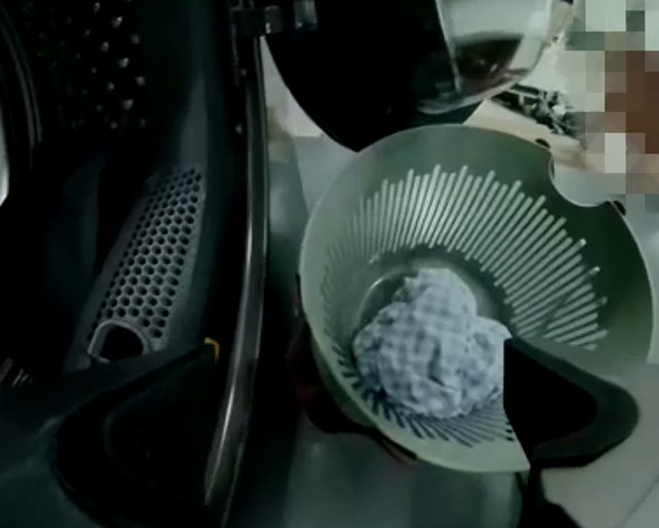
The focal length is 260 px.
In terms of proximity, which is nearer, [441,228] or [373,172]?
[373,172]

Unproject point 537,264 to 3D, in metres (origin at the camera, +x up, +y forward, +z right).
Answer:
(-0.012, 0.328, 0.308)

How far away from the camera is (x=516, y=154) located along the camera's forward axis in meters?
0.267

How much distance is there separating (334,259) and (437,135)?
19.3 centimetres

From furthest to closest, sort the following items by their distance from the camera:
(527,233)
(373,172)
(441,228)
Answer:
1. (441,228)
2. (527,233)
3. (373,172)

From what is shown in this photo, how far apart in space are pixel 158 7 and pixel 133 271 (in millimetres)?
162

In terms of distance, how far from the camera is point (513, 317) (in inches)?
15.49

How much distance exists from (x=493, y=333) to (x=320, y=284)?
309mm

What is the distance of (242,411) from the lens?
19.7 cm

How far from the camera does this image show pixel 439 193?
35.2cm

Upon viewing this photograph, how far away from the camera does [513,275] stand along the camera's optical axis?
383 mm

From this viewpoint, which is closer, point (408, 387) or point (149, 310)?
point (149, 310)

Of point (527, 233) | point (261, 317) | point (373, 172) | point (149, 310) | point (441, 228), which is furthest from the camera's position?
point (441, 228)

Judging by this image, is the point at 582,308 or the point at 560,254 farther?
the point at 560,254

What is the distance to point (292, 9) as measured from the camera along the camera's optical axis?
122 mm

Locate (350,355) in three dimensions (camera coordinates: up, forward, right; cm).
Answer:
(-15.0, 42.8, 3.2)

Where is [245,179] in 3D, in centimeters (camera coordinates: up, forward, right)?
(6.6, 20.1, -6.8)

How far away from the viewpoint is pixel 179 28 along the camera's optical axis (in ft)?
0.356

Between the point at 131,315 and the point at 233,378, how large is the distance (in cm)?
8.9

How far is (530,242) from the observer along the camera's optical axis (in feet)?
1.076

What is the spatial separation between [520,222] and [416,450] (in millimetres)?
344

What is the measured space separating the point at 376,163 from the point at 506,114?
1.675 m

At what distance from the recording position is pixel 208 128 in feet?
0.504
